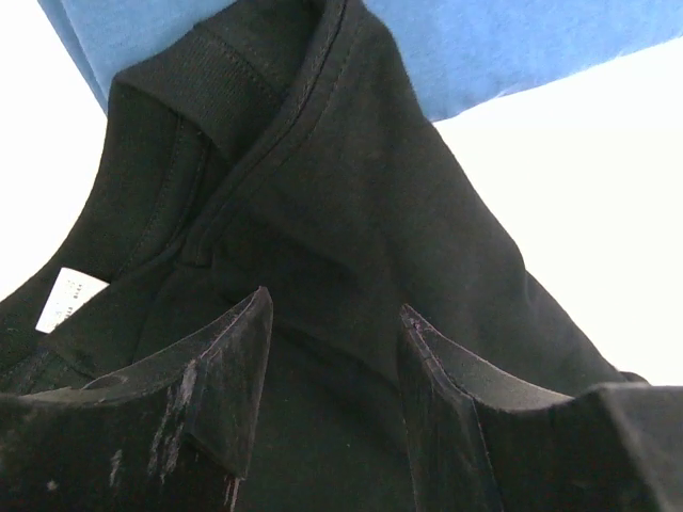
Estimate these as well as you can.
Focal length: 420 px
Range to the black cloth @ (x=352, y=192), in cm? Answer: ~13.6 centimetres
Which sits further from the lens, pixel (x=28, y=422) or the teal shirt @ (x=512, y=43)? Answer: The teal shirt @ (x=512, y=43)
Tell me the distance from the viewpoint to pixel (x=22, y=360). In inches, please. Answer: ~5.5 inches
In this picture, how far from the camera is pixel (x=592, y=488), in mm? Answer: ~39 millimetres
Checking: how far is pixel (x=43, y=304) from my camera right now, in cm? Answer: ~13.8 centimetres
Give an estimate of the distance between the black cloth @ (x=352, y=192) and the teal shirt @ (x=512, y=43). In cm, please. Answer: ~7.9 centimetres
